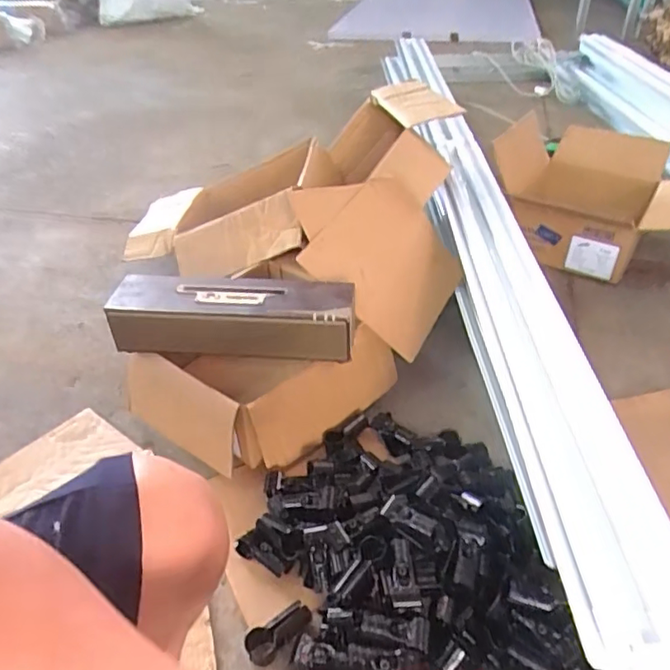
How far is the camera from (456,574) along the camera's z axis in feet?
2.235

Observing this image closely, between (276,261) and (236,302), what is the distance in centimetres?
24.9

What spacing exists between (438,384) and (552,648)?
45.7 cm

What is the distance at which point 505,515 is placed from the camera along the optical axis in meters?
0.769

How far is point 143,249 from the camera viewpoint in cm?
134.4

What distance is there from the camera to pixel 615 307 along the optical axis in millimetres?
1270

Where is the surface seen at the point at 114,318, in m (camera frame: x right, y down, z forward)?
(-0.348, -0.027, 0.905)

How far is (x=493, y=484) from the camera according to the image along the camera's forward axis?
822mm

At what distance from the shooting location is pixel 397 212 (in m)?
1.224

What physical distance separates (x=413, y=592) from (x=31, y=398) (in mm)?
776

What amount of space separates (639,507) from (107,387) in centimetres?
88.6

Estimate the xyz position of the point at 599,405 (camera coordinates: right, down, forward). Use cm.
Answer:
(39.2, 10.5, 85.1)

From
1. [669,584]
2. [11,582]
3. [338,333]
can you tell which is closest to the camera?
[11,582]

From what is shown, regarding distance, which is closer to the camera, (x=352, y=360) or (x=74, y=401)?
(x=352, y=360)

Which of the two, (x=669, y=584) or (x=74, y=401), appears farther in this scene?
(x=74, y=401)

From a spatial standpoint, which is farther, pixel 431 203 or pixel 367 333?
pixel 431 203

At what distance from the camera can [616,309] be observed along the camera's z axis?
1263 mm

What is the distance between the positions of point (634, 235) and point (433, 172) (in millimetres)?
463

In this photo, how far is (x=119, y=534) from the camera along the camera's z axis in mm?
349

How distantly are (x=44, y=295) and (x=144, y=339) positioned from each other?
61.7 centimetres

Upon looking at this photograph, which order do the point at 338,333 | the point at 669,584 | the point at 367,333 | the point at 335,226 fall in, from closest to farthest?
the point at 669,584, the point at 338,333, the point at 367,333, the point at 335,226

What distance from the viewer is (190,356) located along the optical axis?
3.082 feet

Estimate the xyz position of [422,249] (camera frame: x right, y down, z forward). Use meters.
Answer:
(0.189, -0.186, 1.247)
